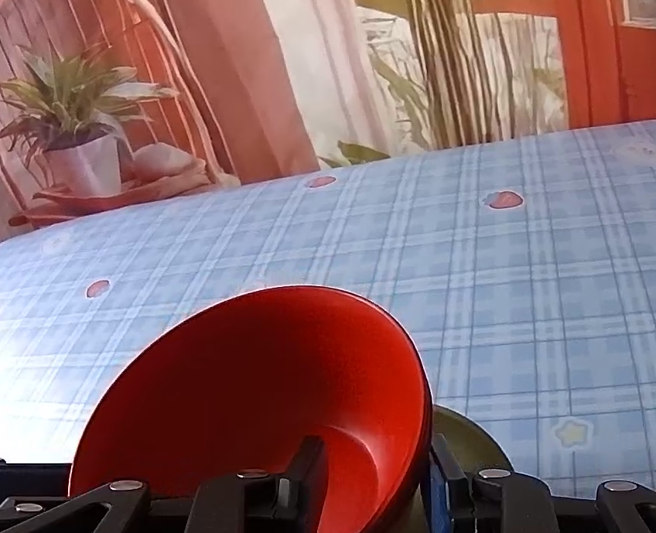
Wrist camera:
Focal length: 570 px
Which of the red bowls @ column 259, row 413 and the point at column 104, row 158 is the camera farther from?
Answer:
point at column 104, row 158
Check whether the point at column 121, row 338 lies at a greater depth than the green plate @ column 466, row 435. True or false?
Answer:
true
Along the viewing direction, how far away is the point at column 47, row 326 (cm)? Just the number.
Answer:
48.6
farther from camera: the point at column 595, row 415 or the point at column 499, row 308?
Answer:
point at column 499, row 308
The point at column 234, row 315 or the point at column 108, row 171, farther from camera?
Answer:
point at column 108, row 171
